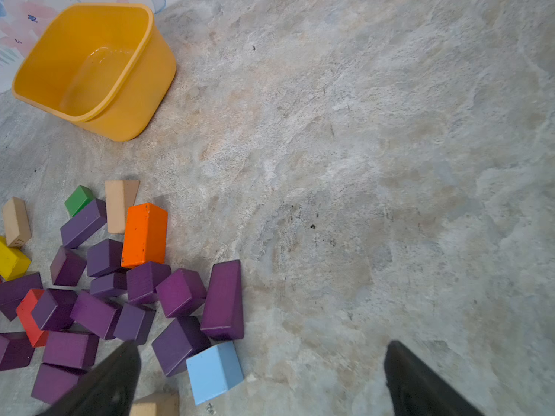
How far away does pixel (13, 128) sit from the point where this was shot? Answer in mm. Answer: About 499 millimeters
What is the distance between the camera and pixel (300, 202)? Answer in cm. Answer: About 26.9 centimeters
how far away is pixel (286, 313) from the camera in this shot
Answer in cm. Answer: About 23.5 centimeters
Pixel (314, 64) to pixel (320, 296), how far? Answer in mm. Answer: About 263 millimeters
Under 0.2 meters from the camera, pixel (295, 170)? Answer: No
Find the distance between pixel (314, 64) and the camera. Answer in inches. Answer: About 12.7 inches
